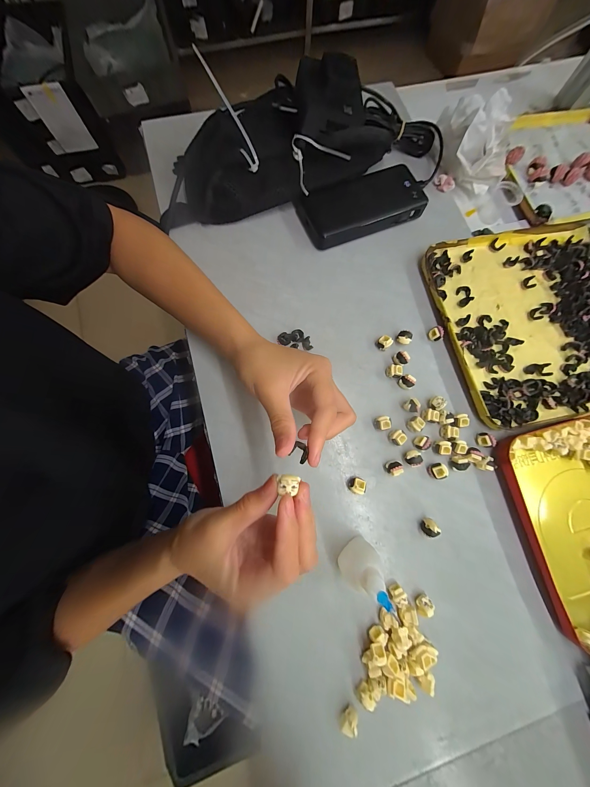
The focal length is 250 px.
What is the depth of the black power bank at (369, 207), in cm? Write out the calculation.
Edges: (303, 227), (422, 188)
Actual size ≈ 16.6 cm
Apparent size = sqrt((422 - 303)^2 + (227 - 188)^2) = 125 px
Distance from the camera = focal length * actual size / apparent size = 250 * 16.6 / 125 = 33.2 cm
